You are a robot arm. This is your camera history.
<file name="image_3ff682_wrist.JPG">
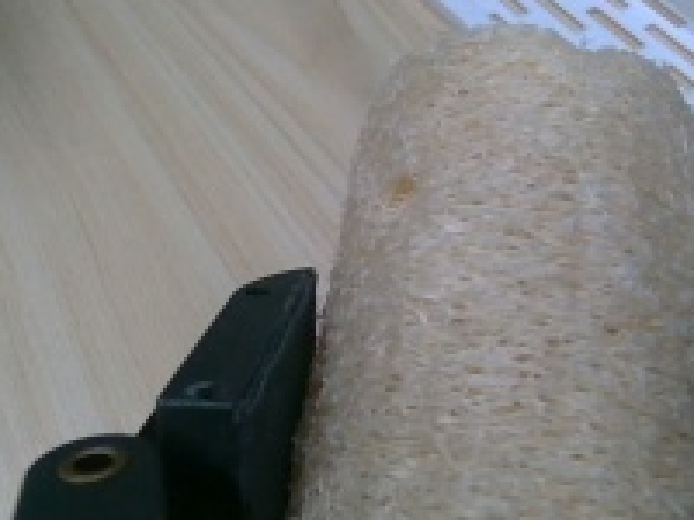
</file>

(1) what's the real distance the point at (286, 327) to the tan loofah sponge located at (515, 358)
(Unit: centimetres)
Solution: ~3 cm
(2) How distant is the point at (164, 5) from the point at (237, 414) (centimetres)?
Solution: ~21 cm
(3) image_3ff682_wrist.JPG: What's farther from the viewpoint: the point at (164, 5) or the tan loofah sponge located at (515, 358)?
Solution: the point at (164, 5)
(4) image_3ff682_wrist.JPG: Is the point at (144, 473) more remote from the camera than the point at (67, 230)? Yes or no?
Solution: no
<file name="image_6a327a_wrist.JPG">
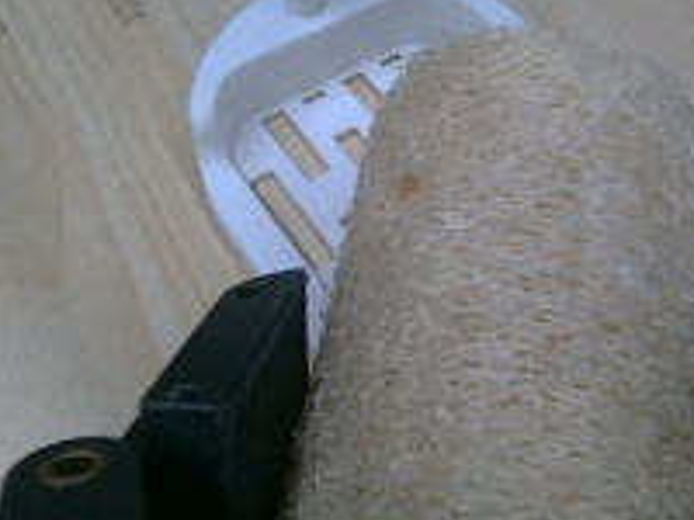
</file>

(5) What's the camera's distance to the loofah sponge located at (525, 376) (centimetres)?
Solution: ~7 cm
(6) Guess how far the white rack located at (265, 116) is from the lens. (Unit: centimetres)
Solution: ~14 cm
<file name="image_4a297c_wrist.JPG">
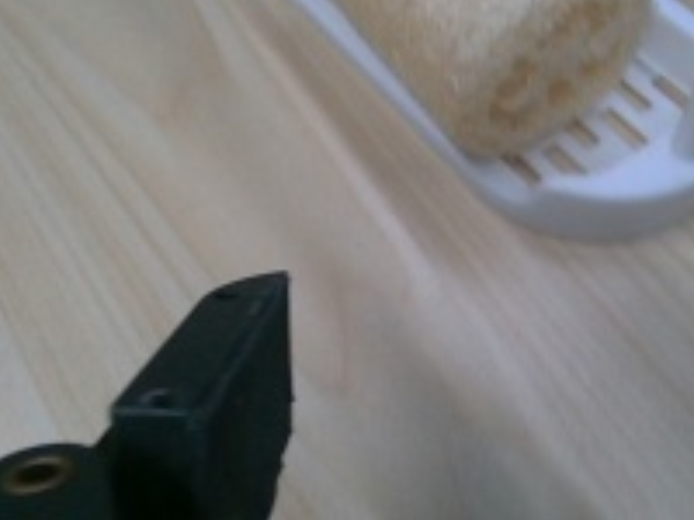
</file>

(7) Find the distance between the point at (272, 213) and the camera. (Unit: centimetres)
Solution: ~17 cm
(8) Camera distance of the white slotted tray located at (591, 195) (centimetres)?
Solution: ~15 cm
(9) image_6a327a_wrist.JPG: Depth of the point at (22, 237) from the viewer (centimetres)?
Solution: ~14 cm
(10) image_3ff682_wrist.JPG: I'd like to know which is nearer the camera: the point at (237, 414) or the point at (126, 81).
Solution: the point at (237, 414)
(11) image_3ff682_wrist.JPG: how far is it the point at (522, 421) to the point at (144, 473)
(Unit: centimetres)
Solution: ~3 cm
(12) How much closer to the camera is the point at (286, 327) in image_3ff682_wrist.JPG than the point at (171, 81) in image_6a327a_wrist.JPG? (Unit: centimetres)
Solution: 7 cm
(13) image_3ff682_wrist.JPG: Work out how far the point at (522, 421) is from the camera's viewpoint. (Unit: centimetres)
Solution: ~6 cm
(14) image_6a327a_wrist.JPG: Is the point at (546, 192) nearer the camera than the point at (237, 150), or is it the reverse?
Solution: the point at (546, 192)
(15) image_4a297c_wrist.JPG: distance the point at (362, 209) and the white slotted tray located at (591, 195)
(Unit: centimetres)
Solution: ~5 cm
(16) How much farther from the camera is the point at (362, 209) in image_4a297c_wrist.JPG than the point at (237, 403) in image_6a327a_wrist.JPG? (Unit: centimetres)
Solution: 10 cm
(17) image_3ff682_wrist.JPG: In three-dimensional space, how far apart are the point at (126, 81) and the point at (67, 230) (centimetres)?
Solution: ~5 cm
